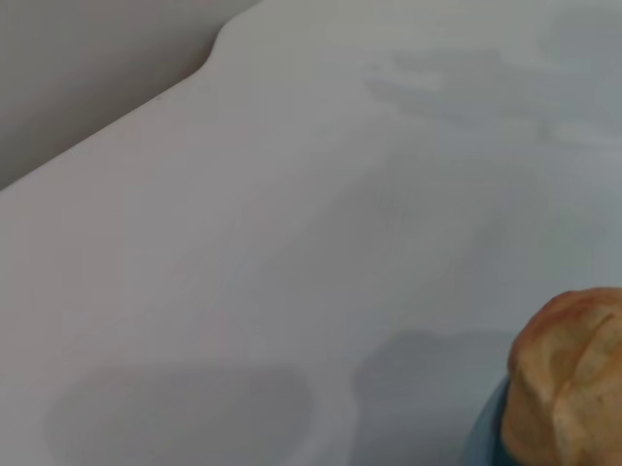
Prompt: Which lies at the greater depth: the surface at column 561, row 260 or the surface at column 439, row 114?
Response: The surface at column 439, row 114

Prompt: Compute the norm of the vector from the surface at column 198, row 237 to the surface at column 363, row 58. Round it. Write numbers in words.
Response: Seventeen centimetres

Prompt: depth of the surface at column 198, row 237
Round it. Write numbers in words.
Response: Thirty centimetres

